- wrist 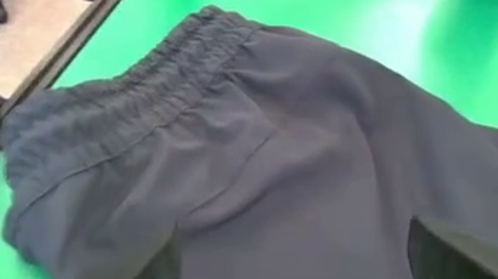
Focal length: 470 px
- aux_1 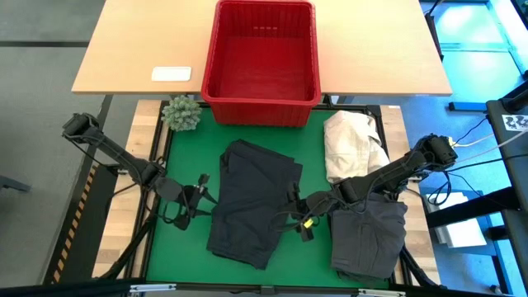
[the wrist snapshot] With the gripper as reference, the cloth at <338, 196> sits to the right.
